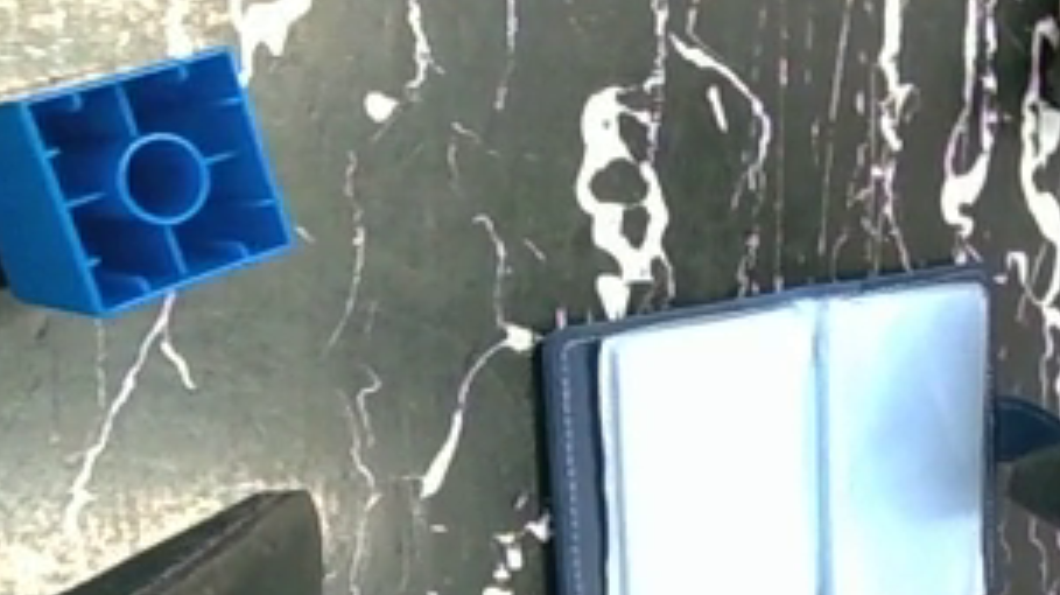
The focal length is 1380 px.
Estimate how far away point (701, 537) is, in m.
0.329
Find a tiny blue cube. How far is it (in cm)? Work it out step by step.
Pixel: (124, 187)
Edge pixels: (88, 82), (156, 295)
Span in pixels = √((156 − 88)² + (295 − 82)²) = 224 px
True span ≈ 3.2 cm
Distance from the camera = focal length × true span / span in pixels = 1380 × 3.2 / 224 = 19.7 cm
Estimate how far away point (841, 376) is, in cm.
35.7
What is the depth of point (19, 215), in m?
0.201
